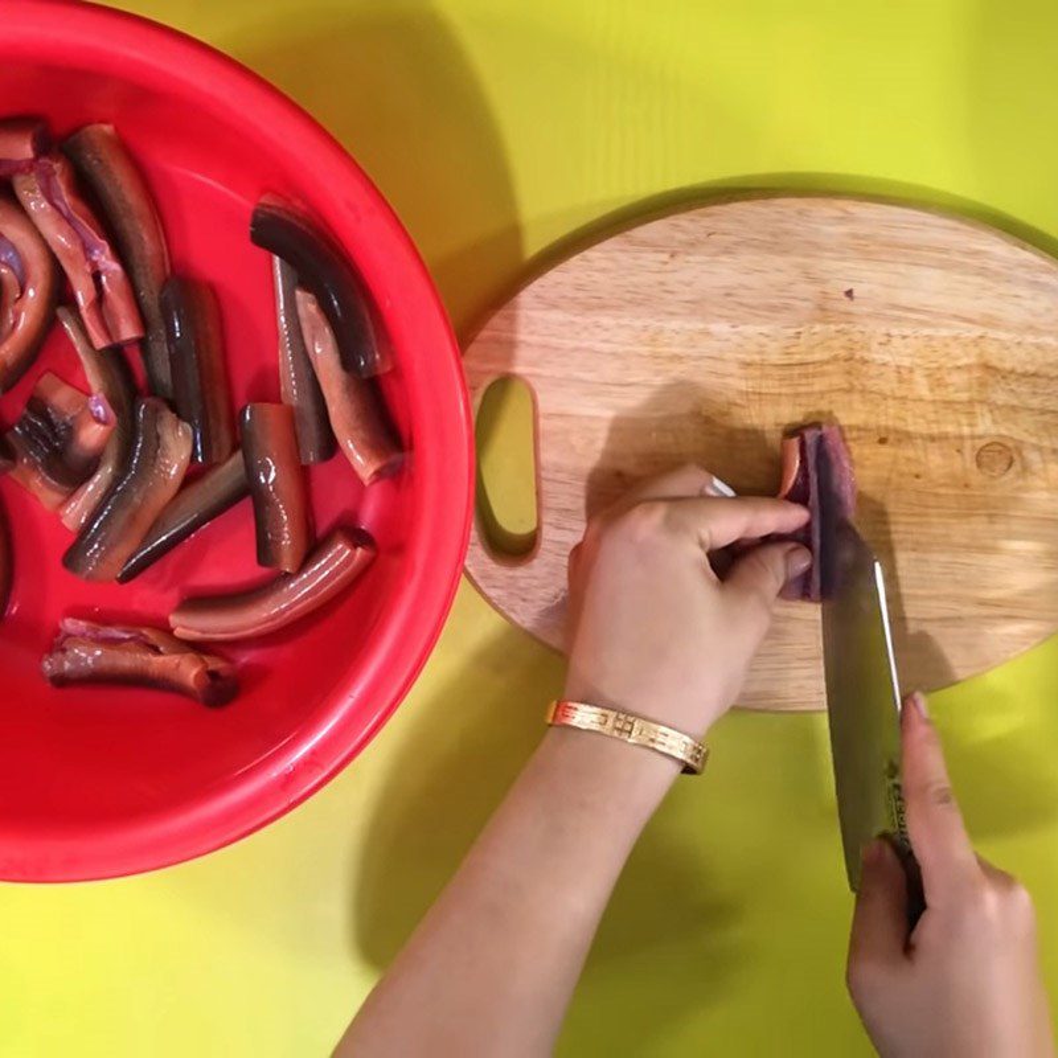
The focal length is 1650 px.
- From the camera, how far is the eel piece on cutting board?
- about 26.6 inches
- Need depth of the kitchen knife from the camera.
- about 26.1 inches
- What's the as-the-crow-flies distance from the point at (735, 771) to the eel piece on cutting board at (817, 493)?
- about 5.6 inches
- The gold bracelet at (631, 732) is how far from the kitchen knife at (862, 697)?
- about 3.8 inches
- Estimate the camera's range to the gold bracelet.
- about 25.7 inches
